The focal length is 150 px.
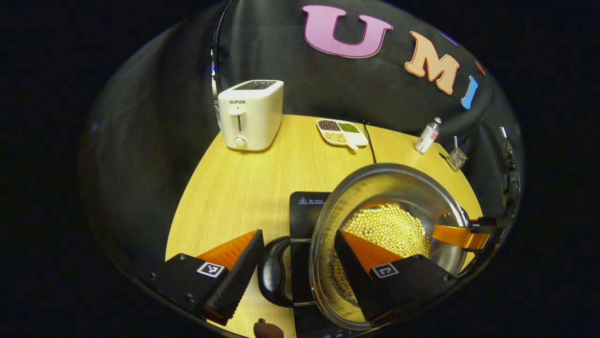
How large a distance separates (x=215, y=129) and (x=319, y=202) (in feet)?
1.67

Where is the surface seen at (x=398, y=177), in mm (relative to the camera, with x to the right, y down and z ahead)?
(137, 10, 178)

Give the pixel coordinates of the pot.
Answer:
(389, 234)

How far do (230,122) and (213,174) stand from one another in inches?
5.29

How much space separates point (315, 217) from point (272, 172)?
155 mm

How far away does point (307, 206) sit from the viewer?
222 mm

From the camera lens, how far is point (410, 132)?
1.917 feet

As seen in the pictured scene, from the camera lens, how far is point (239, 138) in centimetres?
31.1

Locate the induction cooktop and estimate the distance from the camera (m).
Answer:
[304, 206], 0.221 m

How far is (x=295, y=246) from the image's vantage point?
17.5 cm

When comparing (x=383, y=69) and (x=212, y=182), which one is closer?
(x=212, y=182)

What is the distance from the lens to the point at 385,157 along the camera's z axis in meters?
0.42

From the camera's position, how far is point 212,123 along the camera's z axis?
0.47m

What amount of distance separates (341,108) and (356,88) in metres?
0.12

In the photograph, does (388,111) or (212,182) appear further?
(388,111)

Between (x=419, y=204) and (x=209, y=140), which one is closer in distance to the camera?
(x=419, y=204)

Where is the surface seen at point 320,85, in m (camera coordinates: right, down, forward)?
(0.077, -0.363, 0.470)

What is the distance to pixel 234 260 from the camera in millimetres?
82

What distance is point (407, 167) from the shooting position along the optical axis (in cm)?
17.4
